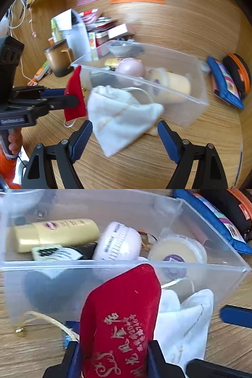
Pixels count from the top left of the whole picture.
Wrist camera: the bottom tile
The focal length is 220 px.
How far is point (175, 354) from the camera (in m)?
0.166
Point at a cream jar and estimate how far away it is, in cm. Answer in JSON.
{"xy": [177, 252], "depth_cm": 22.9}
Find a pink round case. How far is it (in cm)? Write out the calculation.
Location: (118, 241)
Opposite edges: (99, 239), (139, 252)
Apparent size = √((139 - 99)² + (252 - 239)²) = 42 px
Real size ≈ 4.0 cm
Distance = focal length · real size / apparent size = 220 · 4.0 / 42 = 21.0 cm
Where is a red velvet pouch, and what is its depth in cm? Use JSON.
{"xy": [120, 332], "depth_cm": 10.8}
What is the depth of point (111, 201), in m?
0.280
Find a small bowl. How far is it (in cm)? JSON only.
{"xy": [7, 193], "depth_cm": 18.1}
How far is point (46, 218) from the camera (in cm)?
27.7
